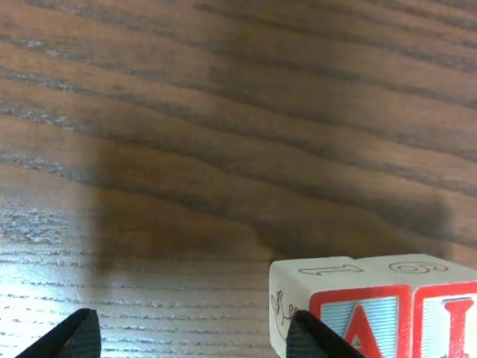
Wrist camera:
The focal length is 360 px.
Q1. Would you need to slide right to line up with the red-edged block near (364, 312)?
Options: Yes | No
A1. Yes

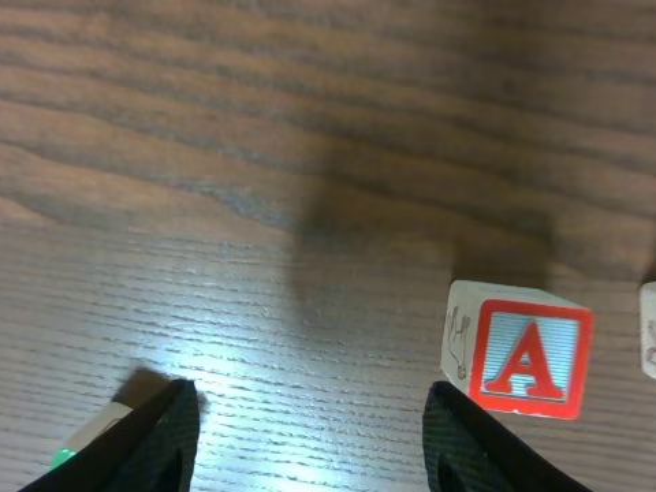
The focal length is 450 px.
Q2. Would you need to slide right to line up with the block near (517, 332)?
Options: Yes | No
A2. Yes

